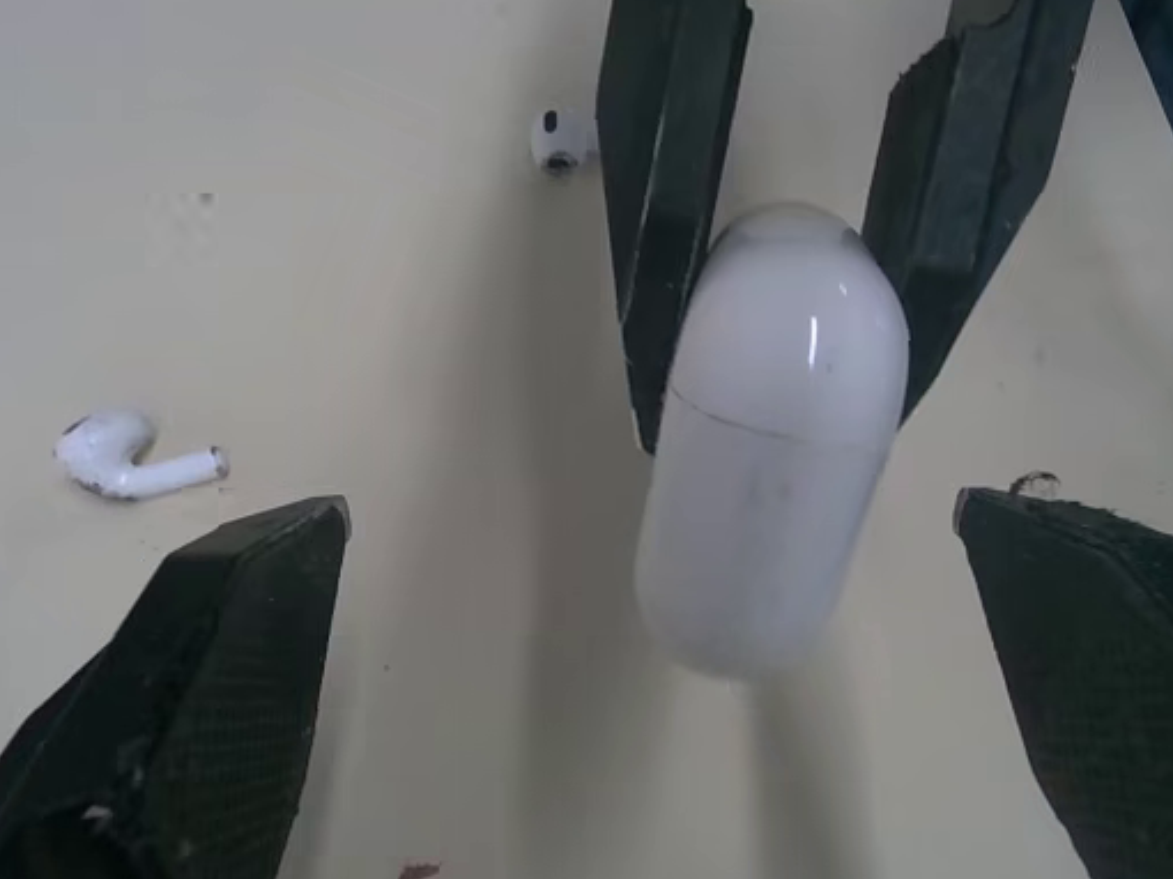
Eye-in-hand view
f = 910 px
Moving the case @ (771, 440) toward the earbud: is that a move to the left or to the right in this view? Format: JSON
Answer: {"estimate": "left"}
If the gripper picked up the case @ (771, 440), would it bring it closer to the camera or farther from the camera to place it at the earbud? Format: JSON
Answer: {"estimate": "farther"}
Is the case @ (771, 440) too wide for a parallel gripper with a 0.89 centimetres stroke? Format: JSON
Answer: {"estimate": true}
